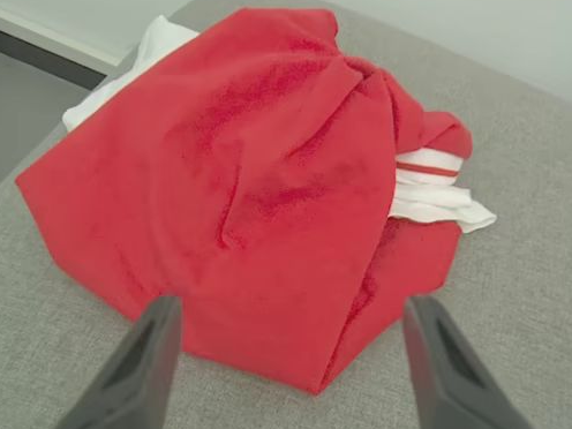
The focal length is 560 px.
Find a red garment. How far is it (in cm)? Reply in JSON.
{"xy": [209, 197], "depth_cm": 22.3}
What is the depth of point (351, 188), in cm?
23.0
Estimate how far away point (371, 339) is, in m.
0.228
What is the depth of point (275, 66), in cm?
25.2
